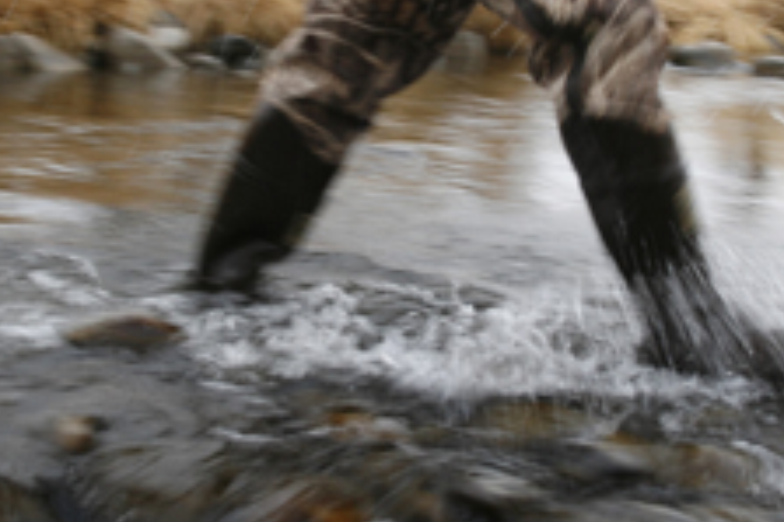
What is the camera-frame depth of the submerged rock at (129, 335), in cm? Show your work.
Edges: (64, 333), (181, 333)
True span parallel to the image plane ≈ 23.5 cm
Span in the image = 181 - 64 = 117 px
Focal length ≈ 1440 px
Distance = focal length · true span / span in the image = 1440 · 23.5 / 117 = 289.2 cm
